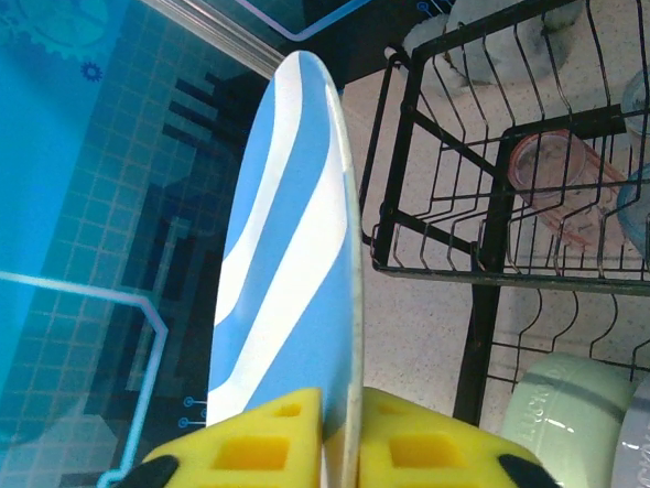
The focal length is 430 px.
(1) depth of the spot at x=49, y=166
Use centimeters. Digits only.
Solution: 62.9
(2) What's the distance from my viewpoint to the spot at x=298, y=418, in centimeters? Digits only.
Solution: 7.5
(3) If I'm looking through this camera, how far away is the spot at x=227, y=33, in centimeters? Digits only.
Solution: 78.6
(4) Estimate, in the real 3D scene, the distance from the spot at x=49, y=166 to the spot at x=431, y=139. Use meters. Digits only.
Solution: 0.573
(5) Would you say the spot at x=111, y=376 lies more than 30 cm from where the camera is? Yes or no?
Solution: yes
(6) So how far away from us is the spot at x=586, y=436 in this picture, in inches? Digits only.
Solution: 11.3
